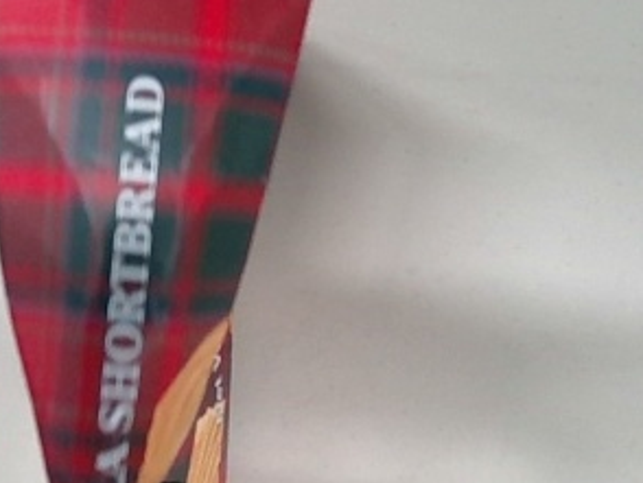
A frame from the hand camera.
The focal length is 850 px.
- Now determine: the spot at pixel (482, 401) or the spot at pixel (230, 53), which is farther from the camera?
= spot at pixel (482, 401)
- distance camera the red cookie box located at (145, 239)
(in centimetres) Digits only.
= 10.1
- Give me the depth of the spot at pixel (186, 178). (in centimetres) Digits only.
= 10.2
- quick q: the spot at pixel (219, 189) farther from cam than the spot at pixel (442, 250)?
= no
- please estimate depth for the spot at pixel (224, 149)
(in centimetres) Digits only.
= 10.4
